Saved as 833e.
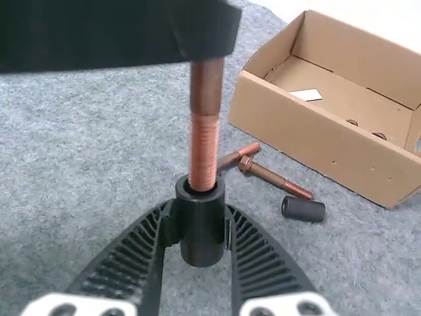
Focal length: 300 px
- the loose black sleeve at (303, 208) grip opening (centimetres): 2.0
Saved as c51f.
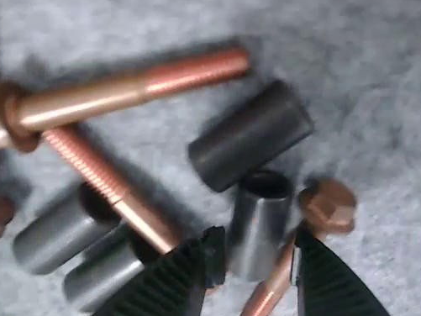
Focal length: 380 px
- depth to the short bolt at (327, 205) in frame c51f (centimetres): 11.8
